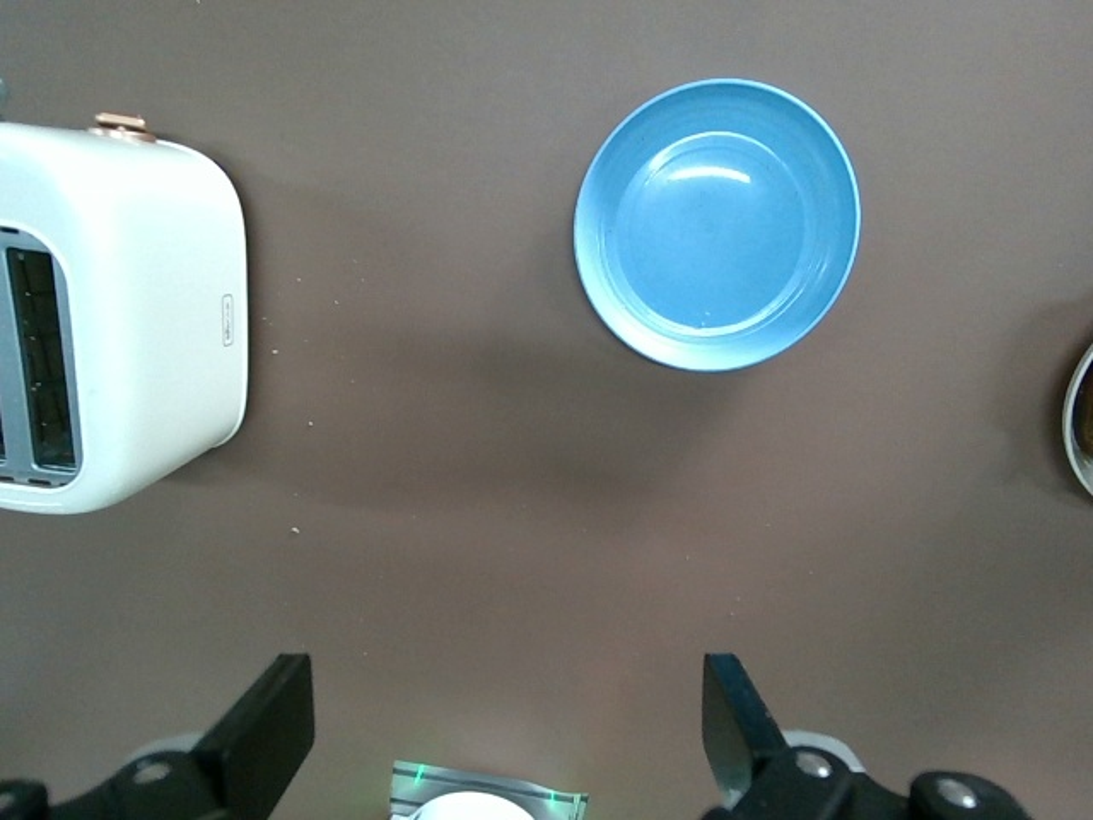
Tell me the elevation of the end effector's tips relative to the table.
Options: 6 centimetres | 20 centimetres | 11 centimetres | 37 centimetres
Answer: 37 centimetres
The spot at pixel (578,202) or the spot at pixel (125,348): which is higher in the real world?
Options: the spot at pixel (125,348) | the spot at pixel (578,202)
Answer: the spot at pixel (125,348)
